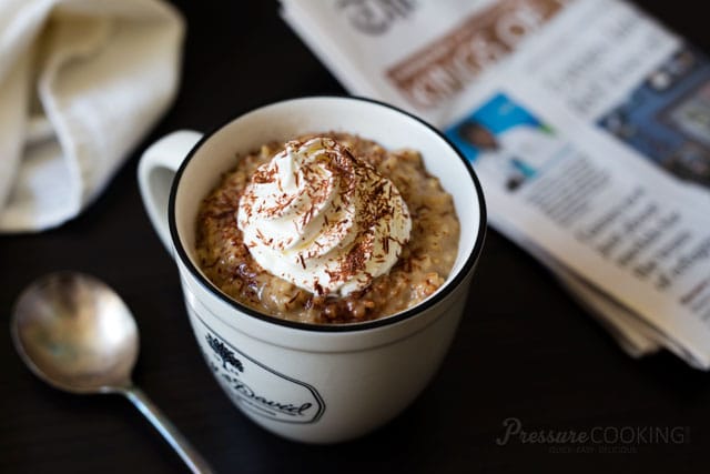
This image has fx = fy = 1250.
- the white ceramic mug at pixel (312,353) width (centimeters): 10
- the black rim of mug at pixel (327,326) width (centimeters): 9
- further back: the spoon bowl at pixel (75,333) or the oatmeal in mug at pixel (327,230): spoon bowl
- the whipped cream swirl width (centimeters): 5
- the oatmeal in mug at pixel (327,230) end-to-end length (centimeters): 8
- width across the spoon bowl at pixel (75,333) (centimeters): 4
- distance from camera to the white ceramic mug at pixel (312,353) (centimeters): 37
